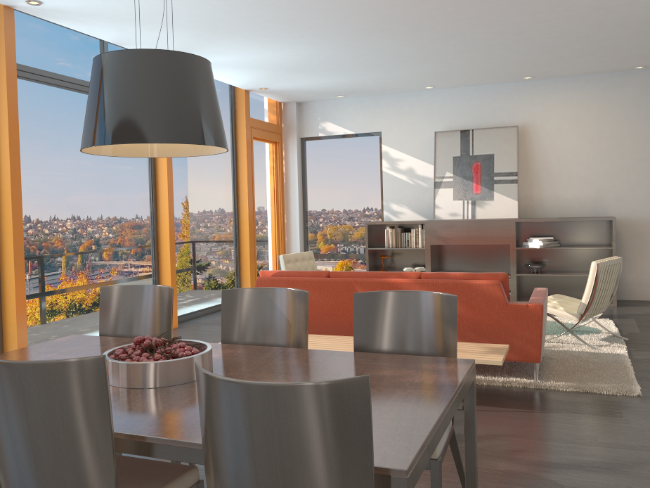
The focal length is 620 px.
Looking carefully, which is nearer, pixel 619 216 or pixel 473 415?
pixel 473 415

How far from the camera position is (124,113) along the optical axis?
2.19 meters

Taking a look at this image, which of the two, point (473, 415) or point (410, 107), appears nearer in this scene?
point (473, 415)

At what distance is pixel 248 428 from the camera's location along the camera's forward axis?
1.44 m

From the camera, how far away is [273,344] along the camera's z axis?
3.13 metres

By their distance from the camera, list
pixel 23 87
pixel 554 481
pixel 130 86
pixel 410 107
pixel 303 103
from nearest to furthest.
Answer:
pixel 130 86 < pixel 554 481 < pixel 23 87 < pixel 410 107 < pixel 303 103

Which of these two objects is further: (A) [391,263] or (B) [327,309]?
(A) [391,263]

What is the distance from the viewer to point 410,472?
1.56 metres

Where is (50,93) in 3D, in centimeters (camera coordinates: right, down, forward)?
(-262, -143, 589)

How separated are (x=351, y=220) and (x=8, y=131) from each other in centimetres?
585

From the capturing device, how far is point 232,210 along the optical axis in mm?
9107

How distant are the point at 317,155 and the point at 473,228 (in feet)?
9.82

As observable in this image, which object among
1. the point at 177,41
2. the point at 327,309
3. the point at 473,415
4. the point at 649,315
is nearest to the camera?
the point at 473,415

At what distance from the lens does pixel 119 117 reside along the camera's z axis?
7.20 ft

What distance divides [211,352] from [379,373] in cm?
68

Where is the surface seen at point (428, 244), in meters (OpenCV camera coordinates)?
(1.48, 0.00, 8.96)

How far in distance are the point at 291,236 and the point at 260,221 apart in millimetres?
811

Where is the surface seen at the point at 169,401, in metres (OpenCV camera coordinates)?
(-0.53, 0.54, 2.14)

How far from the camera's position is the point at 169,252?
289 inches

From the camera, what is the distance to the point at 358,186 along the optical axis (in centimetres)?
1008

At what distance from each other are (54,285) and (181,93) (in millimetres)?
4342

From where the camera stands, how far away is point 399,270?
9533 millimetres

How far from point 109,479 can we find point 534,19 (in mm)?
5738
